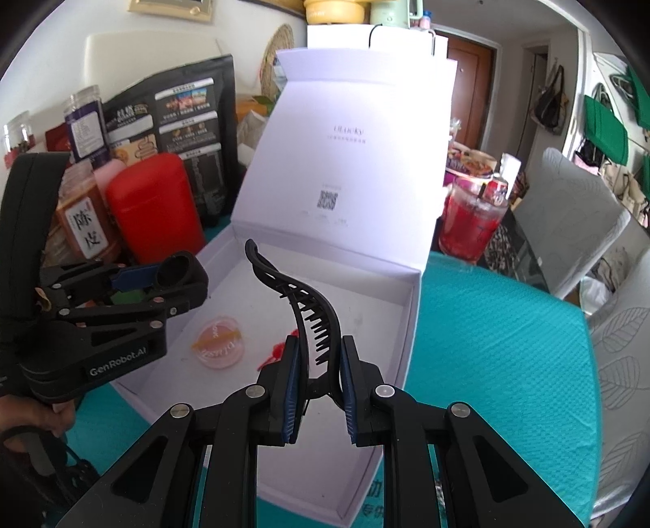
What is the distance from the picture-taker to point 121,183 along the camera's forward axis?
0.618ft

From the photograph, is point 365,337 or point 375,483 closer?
point 375,483

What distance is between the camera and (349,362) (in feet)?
0.293

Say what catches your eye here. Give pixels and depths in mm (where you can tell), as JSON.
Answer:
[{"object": "propeller", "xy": [278, 353]}, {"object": "box", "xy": [410, 325], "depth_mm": 194}, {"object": "hair clip", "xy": [308, 308]}, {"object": "ring", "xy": [174, 272]}, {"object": "disc", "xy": [219, 337], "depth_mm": 221}]

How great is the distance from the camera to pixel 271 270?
0.130m

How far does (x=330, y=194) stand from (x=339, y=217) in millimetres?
26

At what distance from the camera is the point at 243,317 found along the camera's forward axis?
10.01 inches

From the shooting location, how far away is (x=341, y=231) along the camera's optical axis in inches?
9.66

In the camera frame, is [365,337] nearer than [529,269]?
Yes

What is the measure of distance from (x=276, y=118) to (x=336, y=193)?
142 millimetres

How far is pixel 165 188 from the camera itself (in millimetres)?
209

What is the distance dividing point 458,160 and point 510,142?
2.892 m

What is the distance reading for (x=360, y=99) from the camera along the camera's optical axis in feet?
0.801

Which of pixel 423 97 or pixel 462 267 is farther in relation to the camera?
pixel 462 267

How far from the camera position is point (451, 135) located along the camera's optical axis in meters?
0.556

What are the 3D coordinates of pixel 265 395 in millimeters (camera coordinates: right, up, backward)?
(-17, -38, -73)

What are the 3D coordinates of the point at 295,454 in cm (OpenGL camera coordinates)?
(-1.9, -14.1, -16.1)

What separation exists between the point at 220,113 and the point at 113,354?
0.328 metres
